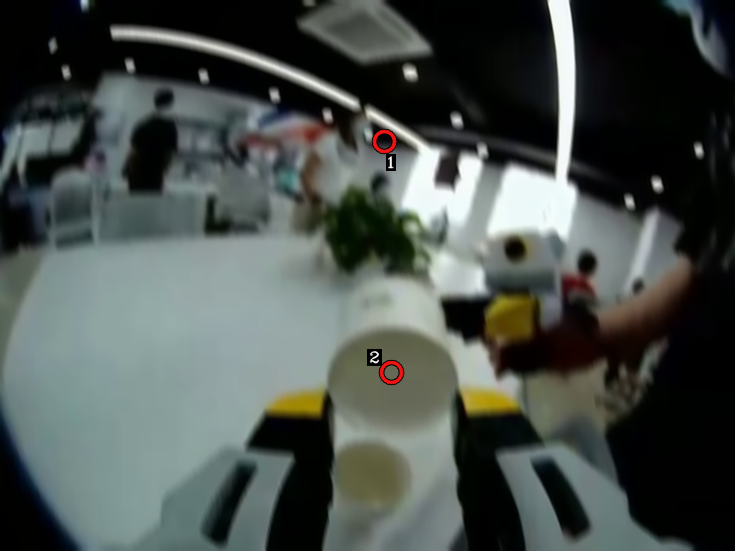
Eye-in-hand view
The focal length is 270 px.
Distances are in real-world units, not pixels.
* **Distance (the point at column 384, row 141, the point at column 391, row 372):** 653 cm.
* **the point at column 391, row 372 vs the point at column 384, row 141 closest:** The point at column 391, row 372.
